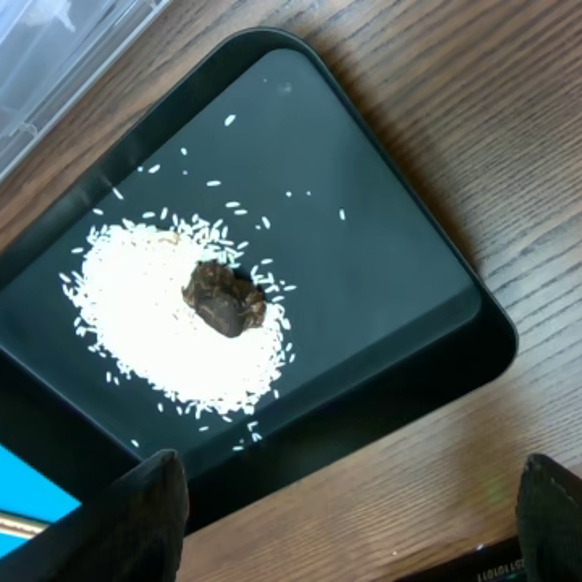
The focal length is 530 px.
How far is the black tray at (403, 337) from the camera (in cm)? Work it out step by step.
Physical span: about 19.9 cm
Edges: (80, 180), (342, 457)
Span in the image = sqrt((342 - 80)^2 + (457 - 180)^2) = 381 px
Distance from the camera = focal length * physical span / span in the image = 530 * 19.9 / 381 = 27.7 cm
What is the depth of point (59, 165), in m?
0.254
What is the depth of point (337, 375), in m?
0.306
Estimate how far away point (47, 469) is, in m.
0.304
